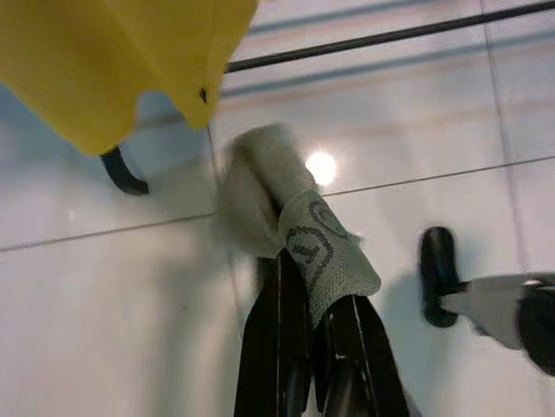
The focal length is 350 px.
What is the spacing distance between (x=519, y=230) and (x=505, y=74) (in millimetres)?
300

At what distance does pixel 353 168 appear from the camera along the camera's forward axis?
0.667m

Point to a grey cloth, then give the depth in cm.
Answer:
(295, 225), 9.0 cm

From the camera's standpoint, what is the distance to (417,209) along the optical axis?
0.670 meters

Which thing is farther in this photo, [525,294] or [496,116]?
[496,116]

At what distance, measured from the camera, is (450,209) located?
0.672 m

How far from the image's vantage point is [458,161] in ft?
2.211

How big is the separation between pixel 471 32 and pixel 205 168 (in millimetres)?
560

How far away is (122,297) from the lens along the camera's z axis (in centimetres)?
66.3

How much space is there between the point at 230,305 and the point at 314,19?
0.551 meters

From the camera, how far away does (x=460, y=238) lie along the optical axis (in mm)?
670

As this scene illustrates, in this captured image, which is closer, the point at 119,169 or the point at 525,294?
the point at 525,294

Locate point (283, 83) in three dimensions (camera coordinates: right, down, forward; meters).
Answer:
(0.006, -0.231, 0.657)

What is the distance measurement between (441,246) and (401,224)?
8.1 centimetres

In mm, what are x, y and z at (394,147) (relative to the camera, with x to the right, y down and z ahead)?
(215, -115, 668)

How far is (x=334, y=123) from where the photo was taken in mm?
664

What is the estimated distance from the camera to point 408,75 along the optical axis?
26.13 inches
